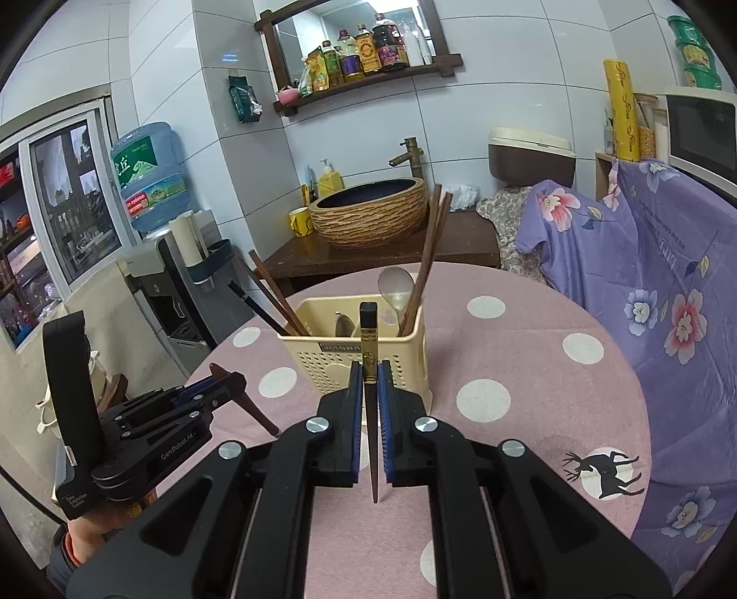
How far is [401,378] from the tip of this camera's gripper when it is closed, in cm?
14.4

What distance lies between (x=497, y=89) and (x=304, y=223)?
929 millimetres

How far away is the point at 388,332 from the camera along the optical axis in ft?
1.03

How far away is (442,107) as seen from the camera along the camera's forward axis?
847mm

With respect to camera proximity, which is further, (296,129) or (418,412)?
(296,129)

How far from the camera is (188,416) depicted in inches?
5.24

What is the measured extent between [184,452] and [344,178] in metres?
1.17

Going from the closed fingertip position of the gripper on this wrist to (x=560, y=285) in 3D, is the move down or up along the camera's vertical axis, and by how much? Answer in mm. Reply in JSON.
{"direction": "up", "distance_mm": 64}

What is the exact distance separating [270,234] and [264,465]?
41.58 inches

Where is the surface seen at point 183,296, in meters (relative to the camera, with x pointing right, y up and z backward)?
(-0.633, 0.003, -0.812)

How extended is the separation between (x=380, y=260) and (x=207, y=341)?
69.8 centimetres

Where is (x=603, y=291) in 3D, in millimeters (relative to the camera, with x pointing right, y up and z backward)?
(570, 14, -515)

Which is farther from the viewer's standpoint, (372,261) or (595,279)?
(372,261)

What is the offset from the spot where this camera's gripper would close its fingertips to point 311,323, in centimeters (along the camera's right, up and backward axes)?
(-7.0, 0.7, -20.0)

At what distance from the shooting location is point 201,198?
0.89 meters

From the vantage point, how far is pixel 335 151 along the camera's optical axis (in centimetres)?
106.2

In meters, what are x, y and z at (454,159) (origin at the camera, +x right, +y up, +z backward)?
(0.324, 0.525, -0.953)

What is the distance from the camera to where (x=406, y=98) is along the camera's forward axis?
0.86 meters

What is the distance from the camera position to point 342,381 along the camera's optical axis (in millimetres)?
288

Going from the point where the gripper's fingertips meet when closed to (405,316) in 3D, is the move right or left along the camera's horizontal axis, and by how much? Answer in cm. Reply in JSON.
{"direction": "right", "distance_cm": 3.4}

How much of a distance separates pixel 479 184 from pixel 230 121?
3.133 feet

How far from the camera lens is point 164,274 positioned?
76.3 cm

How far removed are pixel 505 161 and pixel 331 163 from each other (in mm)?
703

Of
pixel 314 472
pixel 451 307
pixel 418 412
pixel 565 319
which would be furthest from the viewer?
pixel 451 307

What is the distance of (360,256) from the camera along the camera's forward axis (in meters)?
0.79

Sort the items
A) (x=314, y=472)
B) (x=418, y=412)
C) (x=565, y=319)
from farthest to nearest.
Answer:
(x=565, y=319) → (x=418, y=412) → (x=314, y=472)
